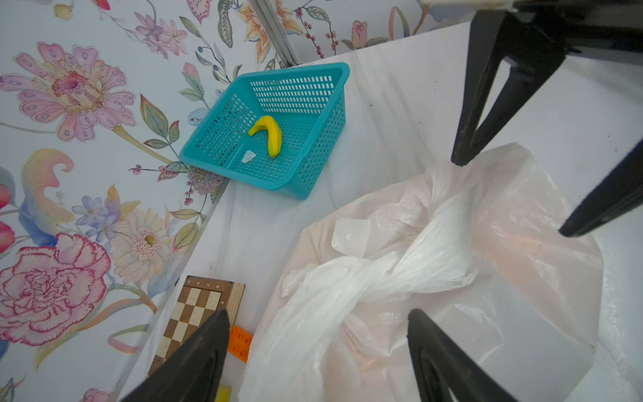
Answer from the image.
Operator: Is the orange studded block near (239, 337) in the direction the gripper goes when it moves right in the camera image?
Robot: no
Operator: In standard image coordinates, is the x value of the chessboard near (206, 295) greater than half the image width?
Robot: no
